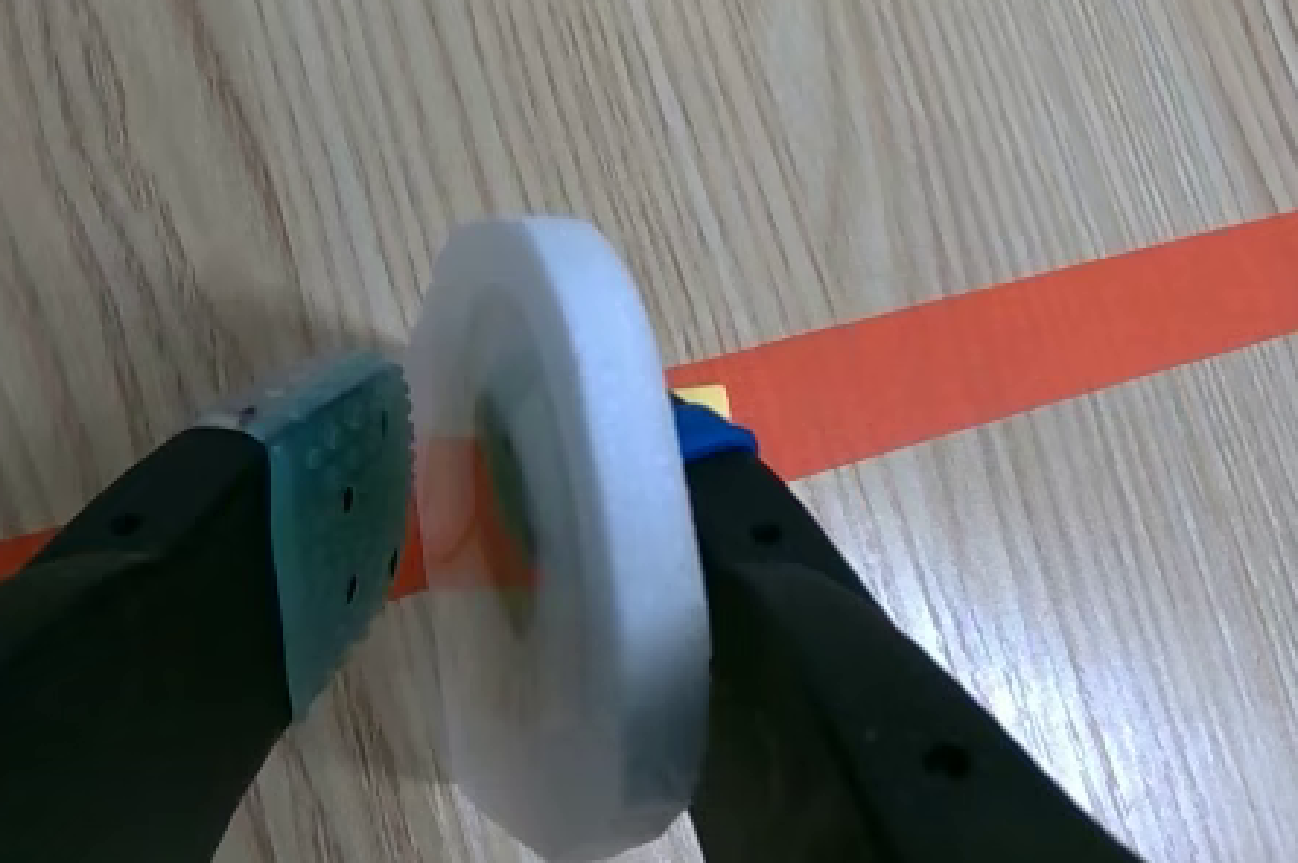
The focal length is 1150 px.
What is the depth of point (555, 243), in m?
0.083
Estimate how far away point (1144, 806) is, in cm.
17.0
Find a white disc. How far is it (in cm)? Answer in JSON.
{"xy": [564, 552], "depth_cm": 8.0}
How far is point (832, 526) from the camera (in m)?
0.166
